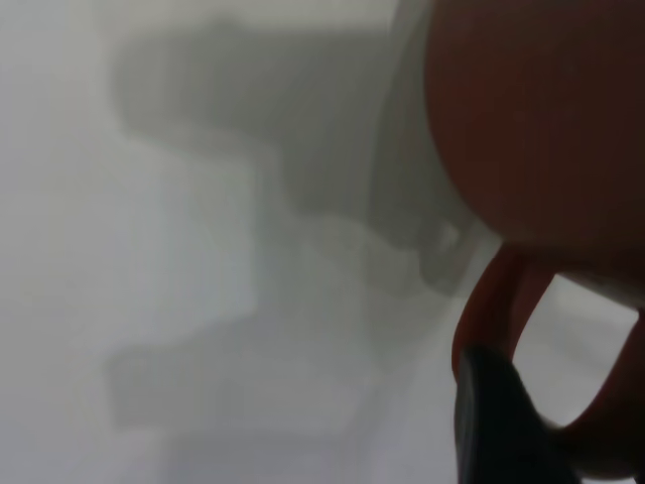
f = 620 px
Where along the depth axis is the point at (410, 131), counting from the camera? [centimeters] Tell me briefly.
The estimated depth of the point at (410, 131) from the camera is 16.8 centimeters.
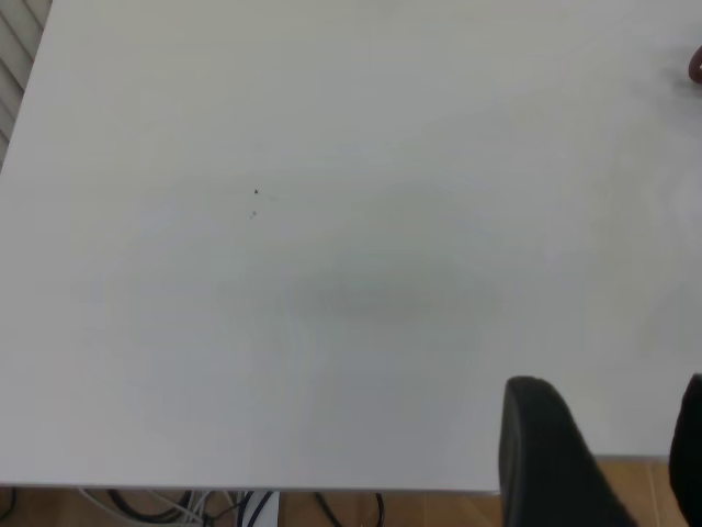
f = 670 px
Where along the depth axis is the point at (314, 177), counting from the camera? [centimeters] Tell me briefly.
The estimated depth of the point at (314, 177) from the camera is 55.7 centimeters.
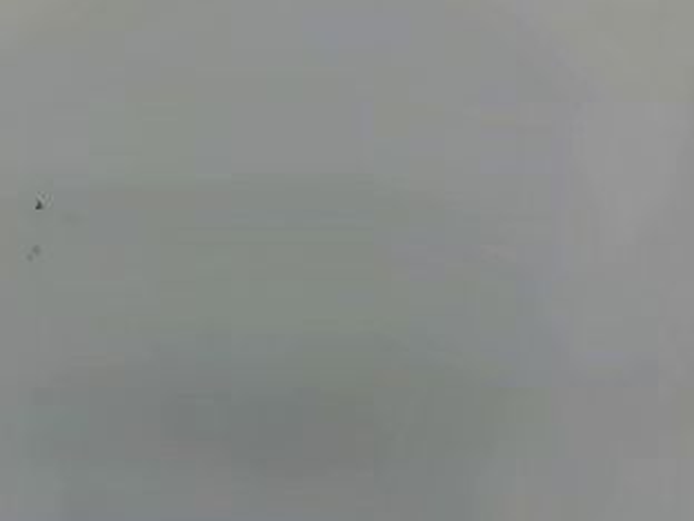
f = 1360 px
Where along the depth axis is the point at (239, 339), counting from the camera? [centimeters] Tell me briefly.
The estimated depth of the point at (239, 339) from the camera is 51.9 centimeters.
